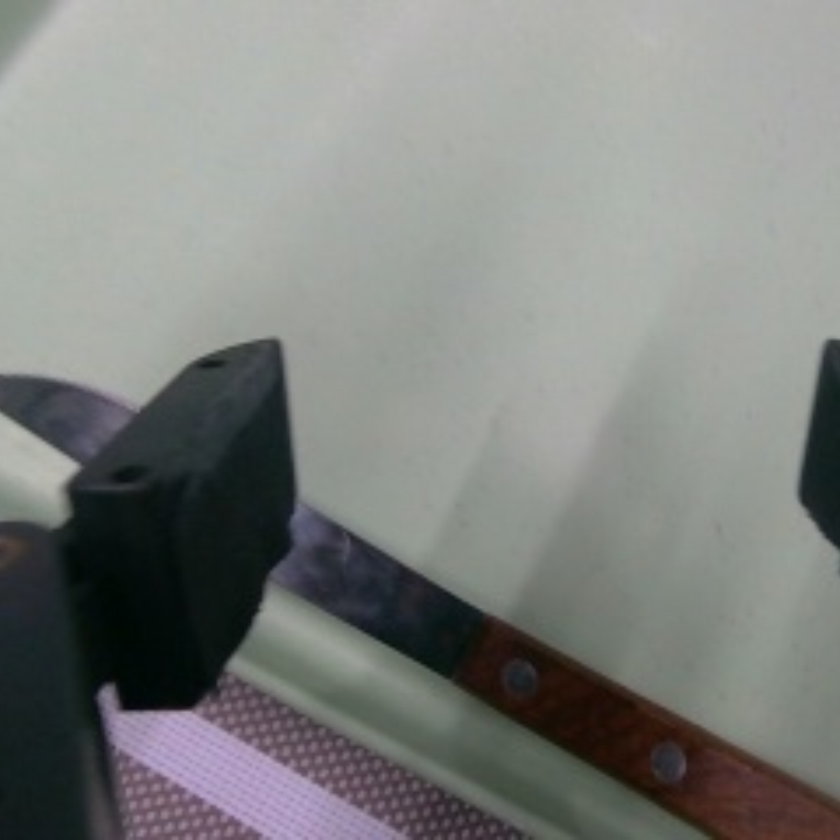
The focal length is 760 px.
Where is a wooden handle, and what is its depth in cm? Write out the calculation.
Pixel: (673, 761)
Opposite edges: (652, 798), (691, 724)
Size in the image = √((691 − 652)² + (798 − 724)²) = 84 px
True size ≈ 1.4 cm
Distance = focal length × true size / size in the image = 760 × 1.4 / 84 = 12.7 cm
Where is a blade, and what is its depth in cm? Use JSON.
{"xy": [334, 568], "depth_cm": 13.8}
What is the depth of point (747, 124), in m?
0.166
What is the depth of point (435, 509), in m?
0.142
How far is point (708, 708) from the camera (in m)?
0.135
